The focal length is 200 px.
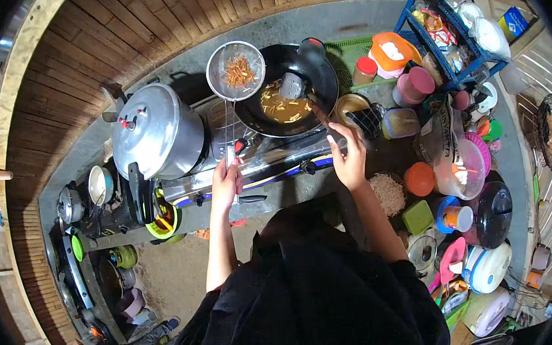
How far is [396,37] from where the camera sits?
558 mm

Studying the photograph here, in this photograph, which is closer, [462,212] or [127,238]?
[462,212]

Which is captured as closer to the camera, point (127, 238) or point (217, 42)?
point (217, 42)

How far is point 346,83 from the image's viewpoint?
29.15 inches

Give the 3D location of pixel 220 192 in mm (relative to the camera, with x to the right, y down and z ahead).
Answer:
(-110, 40, 389)

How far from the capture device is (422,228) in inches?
22.42

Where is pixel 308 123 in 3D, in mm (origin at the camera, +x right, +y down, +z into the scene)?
(107, -160, 636)

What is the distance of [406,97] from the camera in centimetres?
62.6

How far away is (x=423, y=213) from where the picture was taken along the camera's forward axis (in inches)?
22.65

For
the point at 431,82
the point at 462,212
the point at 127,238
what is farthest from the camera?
the point at 127,238

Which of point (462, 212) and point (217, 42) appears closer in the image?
point (462, 212)

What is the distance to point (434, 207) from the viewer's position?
564mm

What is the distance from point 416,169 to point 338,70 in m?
0.507

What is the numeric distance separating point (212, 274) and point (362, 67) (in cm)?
82.5

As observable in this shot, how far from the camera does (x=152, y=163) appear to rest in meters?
0.465

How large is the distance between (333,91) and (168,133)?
468mm

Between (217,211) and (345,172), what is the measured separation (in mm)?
265

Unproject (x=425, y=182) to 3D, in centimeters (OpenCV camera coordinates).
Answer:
(55.5, 3.2, 59.0)

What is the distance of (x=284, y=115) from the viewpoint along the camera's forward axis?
61.5 centimetres

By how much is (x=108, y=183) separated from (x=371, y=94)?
4.088 feet

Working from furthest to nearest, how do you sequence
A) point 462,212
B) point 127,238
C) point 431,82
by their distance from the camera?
point 127,238 → point 431,82 → point 462,212

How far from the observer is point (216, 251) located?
383mm

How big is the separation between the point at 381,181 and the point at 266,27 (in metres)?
0.688
